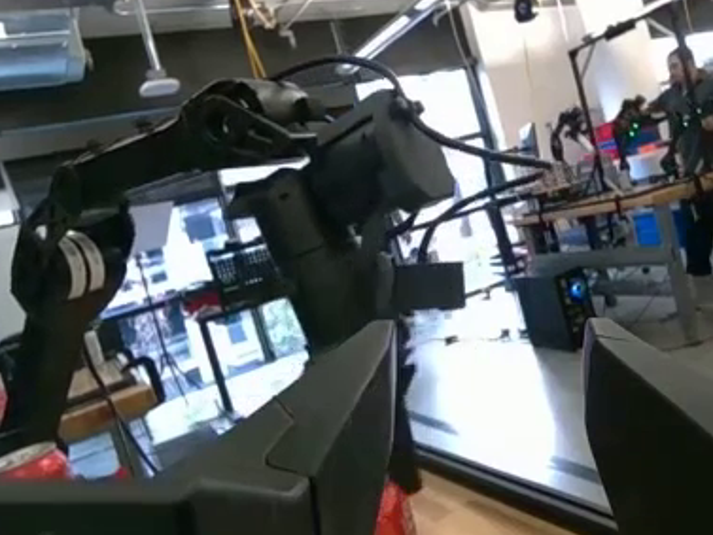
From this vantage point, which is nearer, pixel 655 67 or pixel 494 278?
pixel 655 67

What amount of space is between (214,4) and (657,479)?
4.760 meters

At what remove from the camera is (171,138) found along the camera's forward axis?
0.439m

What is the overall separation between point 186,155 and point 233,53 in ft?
15.226

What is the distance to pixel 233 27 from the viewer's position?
15.612 feet

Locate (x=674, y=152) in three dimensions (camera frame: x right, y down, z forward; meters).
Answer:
(1.765, -0.642, 3.200)

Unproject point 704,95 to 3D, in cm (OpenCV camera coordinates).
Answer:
(188.8, -93.7, 309.2)

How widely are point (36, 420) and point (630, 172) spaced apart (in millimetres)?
3566

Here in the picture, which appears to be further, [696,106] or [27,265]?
[696,106]

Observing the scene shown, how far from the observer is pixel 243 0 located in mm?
4308

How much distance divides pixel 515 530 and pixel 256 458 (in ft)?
1.668

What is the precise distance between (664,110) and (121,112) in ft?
11.972

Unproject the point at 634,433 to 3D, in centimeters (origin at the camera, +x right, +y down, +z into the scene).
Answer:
(3.7, 2.2, 7.8)

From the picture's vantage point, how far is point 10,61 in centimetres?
406.1

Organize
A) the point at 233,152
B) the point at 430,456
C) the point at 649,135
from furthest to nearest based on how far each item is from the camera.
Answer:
the point at 649,135, the point at 430,456, the point at 233,152

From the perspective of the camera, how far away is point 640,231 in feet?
11.329

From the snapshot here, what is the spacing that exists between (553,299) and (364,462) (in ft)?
11.729

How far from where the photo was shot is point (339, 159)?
0.363m

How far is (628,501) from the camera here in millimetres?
81

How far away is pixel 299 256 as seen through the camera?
1.252 ft

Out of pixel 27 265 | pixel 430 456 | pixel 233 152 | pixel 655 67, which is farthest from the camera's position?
pixel 655 67

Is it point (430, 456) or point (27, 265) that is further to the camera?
point (430, 456)

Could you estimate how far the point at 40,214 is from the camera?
0.537m
